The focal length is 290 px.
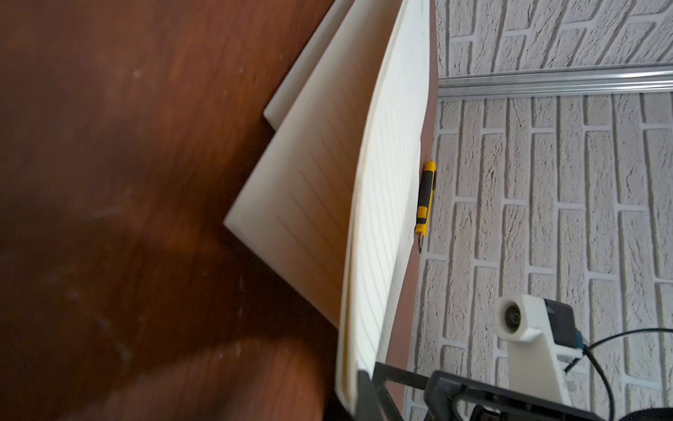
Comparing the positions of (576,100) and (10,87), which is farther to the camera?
(576,100)

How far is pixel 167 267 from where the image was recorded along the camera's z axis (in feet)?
0.219

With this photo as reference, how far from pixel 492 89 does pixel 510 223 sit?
27.9cm

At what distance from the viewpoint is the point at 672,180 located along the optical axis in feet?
1.593

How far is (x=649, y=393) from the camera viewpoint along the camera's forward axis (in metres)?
0.421

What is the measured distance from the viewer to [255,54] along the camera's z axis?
8.5 centimetres

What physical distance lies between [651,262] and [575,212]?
0.128 metres

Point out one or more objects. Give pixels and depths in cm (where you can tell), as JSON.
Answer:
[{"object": "counter", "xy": [74, 168], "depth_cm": 5.0}, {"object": "open notebook", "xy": [394, 168]}]

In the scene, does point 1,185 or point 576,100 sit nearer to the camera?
point 1,185

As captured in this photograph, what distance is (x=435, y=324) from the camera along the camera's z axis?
551 mm

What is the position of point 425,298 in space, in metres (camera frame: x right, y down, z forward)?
(0.177, 0.162, 0.571)

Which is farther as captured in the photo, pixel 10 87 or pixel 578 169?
pixel 578 169

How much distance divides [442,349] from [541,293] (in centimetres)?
20.1

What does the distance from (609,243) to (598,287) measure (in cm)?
7.6

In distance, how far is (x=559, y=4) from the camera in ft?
1.530

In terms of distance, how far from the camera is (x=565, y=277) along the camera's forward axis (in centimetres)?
50.0

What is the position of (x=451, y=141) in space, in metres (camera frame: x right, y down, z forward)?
(0.257, -0.143, 0.645)

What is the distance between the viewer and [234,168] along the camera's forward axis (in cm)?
8.1
